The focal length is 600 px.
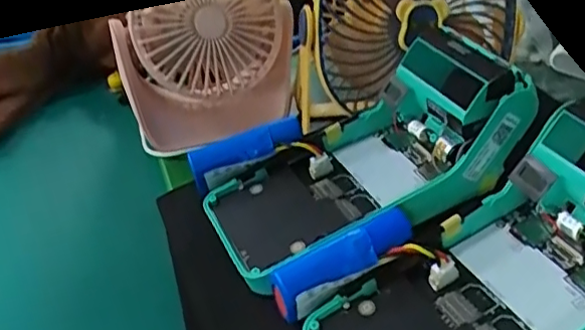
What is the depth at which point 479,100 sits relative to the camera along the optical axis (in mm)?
293

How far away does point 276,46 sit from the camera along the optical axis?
46.0cm

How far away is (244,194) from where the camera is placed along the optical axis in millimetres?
337

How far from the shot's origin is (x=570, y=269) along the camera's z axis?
0.875 feet

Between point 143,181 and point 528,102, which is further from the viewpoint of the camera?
point 143,181

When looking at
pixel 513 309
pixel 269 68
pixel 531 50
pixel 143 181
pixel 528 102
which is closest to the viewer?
pixel 513 309

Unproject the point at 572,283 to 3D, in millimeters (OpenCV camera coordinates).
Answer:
(122, 52, 261)

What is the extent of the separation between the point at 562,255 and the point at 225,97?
0.278 meters

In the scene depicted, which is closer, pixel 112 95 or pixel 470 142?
pixel 470 142

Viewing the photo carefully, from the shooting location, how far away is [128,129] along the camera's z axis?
0.511 meters

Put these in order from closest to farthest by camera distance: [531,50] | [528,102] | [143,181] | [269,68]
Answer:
[528,102]
[269,68]
[143,181]
[531,50]

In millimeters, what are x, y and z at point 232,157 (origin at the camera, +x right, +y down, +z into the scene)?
(-34, -4, 342)

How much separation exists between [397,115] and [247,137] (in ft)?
0.282

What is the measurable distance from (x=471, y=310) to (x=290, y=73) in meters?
0.284

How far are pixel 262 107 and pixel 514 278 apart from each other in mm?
278

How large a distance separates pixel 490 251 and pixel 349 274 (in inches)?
2.76

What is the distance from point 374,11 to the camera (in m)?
0.454

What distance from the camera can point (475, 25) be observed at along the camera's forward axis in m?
0.453

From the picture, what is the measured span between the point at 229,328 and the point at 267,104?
0.250 metres

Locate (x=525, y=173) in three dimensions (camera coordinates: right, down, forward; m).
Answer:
(0.107, 0.004, 0.275)

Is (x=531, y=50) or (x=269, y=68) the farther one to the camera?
(x=531, y=50)

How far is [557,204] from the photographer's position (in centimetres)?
27.4

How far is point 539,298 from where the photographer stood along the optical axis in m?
0.258
